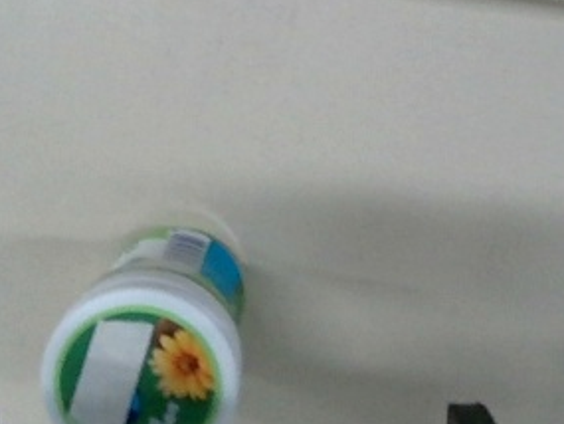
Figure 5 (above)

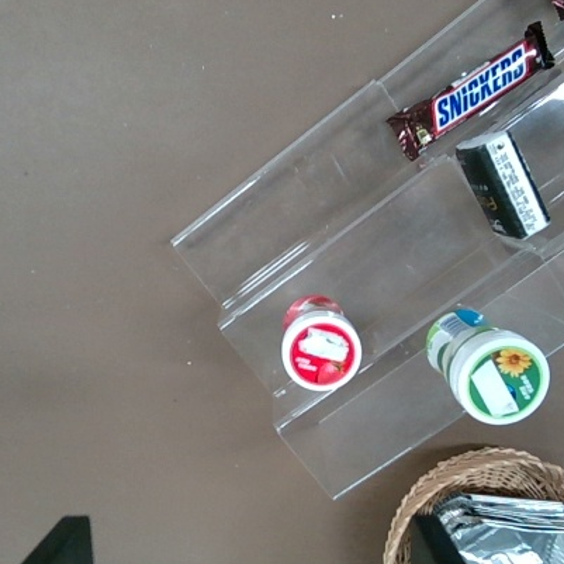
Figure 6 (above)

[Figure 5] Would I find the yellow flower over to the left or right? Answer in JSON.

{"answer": "left"}

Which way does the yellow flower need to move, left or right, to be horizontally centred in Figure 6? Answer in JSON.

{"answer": "left"}

